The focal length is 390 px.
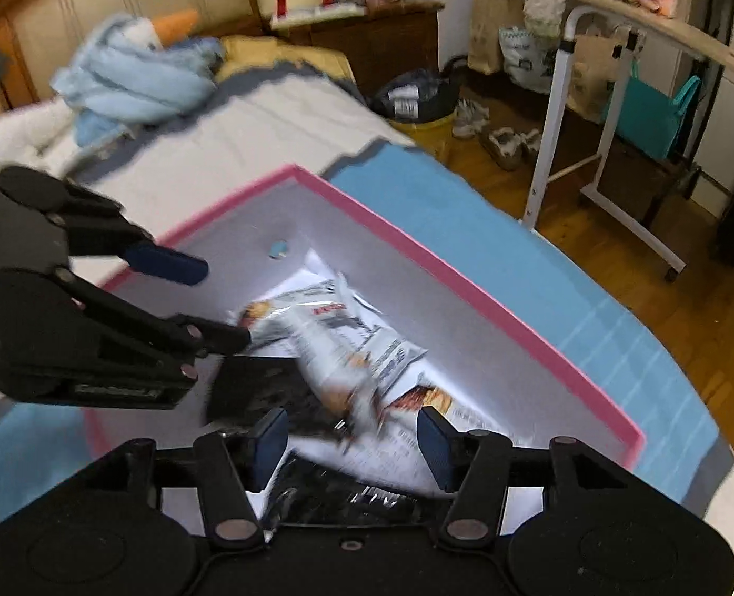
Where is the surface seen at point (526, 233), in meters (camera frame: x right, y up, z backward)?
(0.166, 0.069, -0.381)

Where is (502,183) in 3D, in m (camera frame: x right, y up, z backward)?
(0.423, 0.360, -1.138)

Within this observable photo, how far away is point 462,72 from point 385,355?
1677 millimetres

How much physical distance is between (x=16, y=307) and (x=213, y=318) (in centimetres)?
23.2

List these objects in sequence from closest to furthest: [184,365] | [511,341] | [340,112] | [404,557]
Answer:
[404,557] → [184,365] → [511,341] → [340,112]

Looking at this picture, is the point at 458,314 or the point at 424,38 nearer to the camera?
the point at 458,314

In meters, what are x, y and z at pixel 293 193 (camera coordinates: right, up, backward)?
(-0.057, 0.083, -0.297)

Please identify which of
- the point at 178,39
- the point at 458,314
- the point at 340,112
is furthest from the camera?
the point at 178,39

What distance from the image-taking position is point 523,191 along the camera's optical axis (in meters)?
1.114

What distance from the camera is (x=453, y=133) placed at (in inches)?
49.84

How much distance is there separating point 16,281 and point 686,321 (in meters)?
1.192

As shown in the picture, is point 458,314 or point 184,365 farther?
point 458,314

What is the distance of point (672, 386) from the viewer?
0.853ft

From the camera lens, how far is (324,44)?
0.833 m

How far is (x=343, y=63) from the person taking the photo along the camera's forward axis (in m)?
0.852

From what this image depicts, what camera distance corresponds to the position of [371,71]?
3.096 feet

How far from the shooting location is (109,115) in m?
0.588

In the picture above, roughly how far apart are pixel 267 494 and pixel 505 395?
0.566 feet

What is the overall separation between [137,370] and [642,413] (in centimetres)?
34.0

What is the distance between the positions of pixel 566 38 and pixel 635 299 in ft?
2.143

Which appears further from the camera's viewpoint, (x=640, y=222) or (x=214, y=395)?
(x=640, y=222)

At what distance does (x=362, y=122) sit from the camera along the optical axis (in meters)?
0.561

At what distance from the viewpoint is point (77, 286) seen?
0.385 ft
